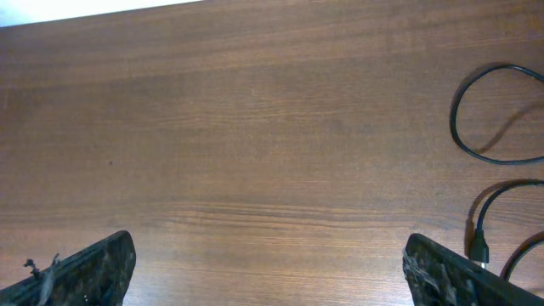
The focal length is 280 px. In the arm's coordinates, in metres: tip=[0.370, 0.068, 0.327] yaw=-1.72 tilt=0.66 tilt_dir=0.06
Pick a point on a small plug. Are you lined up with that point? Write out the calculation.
Small plug: at (478, 253)
Going straight down, the gripper lands at: (306, 222)
Error right in the picture: about 0.230 m
Error up in the picture: about -0.038 m
Picture right, in the arm's axes = (cos(yaw), sin(yaw)) = (cos(-1.72), sin(-1.72)) = (-0.149, -0.989)
Picture up, in the arm's axes = (-sin(yaw), cos(yaw)) = (0.989, -0.149)
Move = error right * picture right + error up * picture up = 0.230 * (-0.149, -0.989) + (-0.038) * (0.989, -0.149) = (-0.072, -0.222) m
New position = tip + move = (0.370, 0.068) + (-0.072, -0.222) = (0.298, -0.154) m
Distance to move = sqrt((-0.072)^2 + (-0.222)^2) = 0.233 m
Lined up (within 0.02 m)? 0.233 >= 0.02, so no
